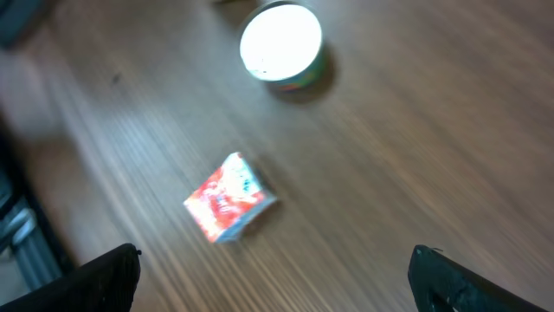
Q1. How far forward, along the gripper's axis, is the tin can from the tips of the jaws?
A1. 20 cm or so.

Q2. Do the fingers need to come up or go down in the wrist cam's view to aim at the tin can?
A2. The gripper should go up.

